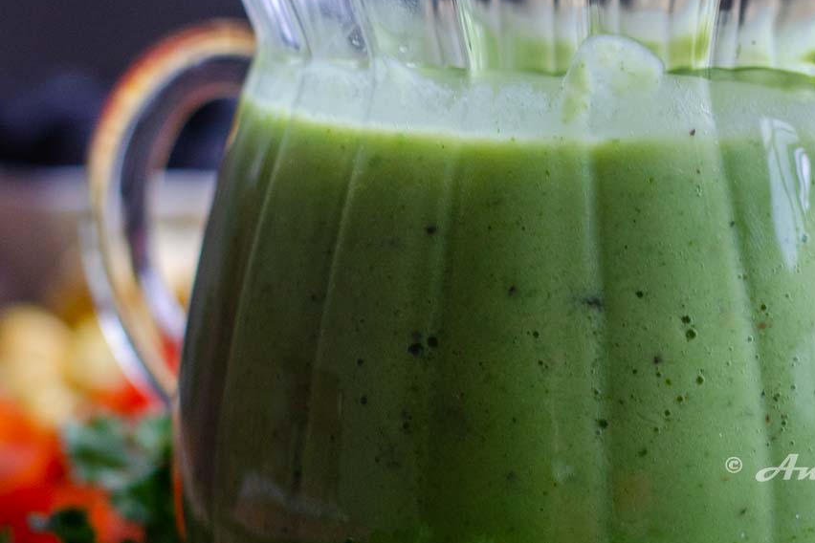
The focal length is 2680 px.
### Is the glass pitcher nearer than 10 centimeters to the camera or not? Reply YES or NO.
NO.

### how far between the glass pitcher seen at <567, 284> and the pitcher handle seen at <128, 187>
Just about 13.6 centimeters.

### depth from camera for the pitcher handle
About 45.6 centimeters from the camera.

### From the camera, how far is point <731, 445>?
35.1 centimeters, roughly.

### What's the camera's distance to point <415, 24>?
Roughly 35.1 centimeters from the viewpoint.

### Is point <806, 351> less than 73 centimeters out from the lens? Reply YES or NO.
YES.

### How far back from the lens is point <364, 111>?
Looks like 35.8 centimeters.

